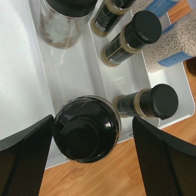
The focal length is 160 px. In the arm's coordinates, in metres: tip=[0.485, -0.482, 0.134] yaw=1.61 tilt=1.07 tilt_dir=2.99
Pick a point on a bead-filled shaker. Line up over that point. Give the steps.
Bead-filled shaker: at (183, 40)
Where the gripper would land: (92, 121)
Gap right in the image ~ 0.129 m
Gap up in the image ~ 0.109 m
Image right, in the arm's axes = (cos(yaw), sin(yaw)) = (cos(1.61), sin(1.61)) = (-0.039, 0.999)
Image up, in the arm's axes = (-sin(yaw), cos(yaw)) = (-0.999, -0.039)
Move = gap right * image right + gap up * image up = 0.129 * (-0.039, 0.999) + 0.109 * (-0.999, -0.039) = (-0.114, 0.125) m
Target = tip + move = (0.485, -0.482) + (-0.114, 0.125) = (0.371, -0.357) m
Length of the move = sqrt((-0.114)**2 + 0.125**2) = 0.169 m
Already lined up (within 0.02 m)? 0.169 >= 0.02, so no
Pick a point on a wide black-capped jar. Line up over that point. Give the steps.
Wide black-capped jar: at (86, 132)
Where the gripper would land: (92, 121)
Gap right in the image ~ -0.018 m
Gap up in the image ~ -0.009 m
Image right, in the arm's axes = (cos(yaw), sin(yaw)) = (cos(1.61), sin(1.61)) = (-0.039, 0.999)
Image up, in the arm's axes = (-sin(yaw), cos(yaw)) = (-0.999, -0.039)
Move = gap right * image right + gap up * image up = -0.018 * (-0.039, 0.999) + (-0.009) * (-0.999, -0.039) = (0.010, -0.018) m
Target = tip + move = (0.485, -0.482) + (0.010, -0.018) = (0.495, -0.500) m
Length of the move = sqrt(0.010**2 + (-0.018)**2) = 0.021 m
Already lined up (within 0.02 m)? 0.021 >= 0.02, so no
